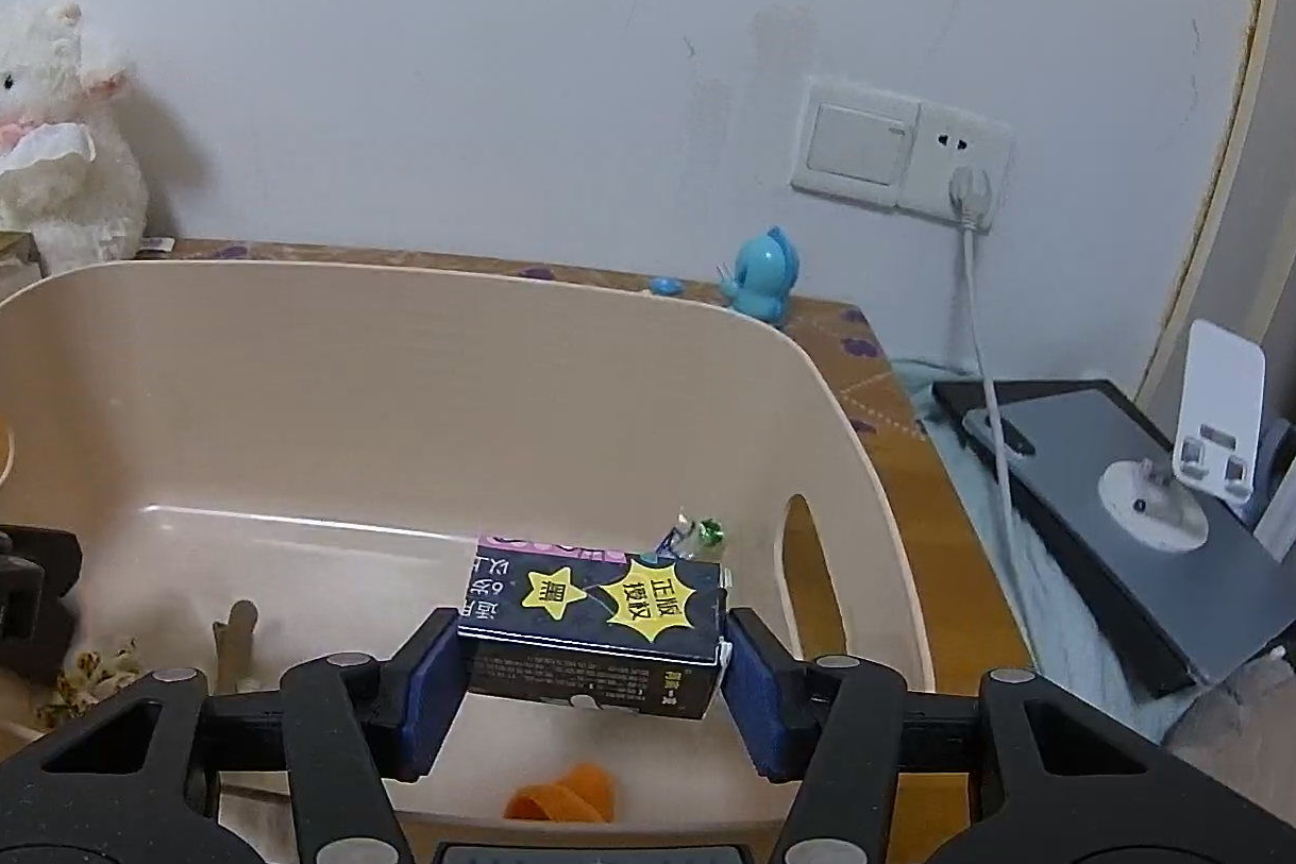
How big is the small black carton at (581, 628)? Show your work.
Physical size: about 4.5 cm
Edges: (461, 617), (722, 641)
Size in the image = sqrt((722 - 461)^2 + (641 - 617)^2) = 262 px
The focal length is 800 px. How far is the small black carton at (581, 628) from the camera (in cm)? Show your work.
Depth = focal length * physical size / size in the image = 800 * 4.5 / 262 = 13.7 cm
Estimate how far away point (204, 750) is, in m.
0.077
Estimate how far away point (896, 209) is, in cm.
56.8
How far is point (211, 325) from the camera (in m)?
0.281
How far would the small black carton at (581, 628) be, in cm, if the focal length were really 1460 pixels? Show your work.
Depth = focal length * physical size / size in the image = 1460 * 4.5 / 262 = 25.1 cm
